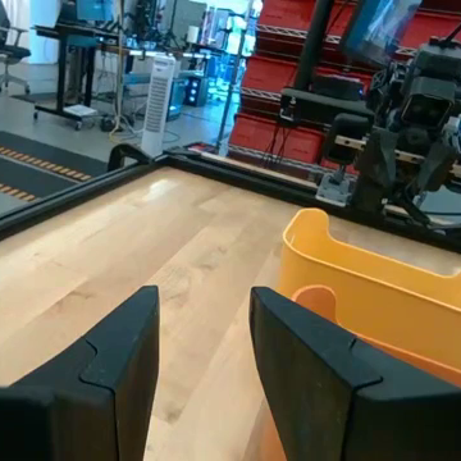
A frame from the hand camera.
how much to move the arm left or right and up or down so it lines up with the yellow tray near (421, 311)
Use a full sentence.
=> In the wrist camera view, aligning the jaws with the yellow tray near (421, 311) takes a move of 183 mm right and 110 mm down.
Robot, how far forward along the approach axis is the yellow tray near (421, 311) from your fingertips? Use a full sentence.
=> Looking down the gripper's axis, the fingertips are behind the yellow tray near (421, 311) by 184 mm.
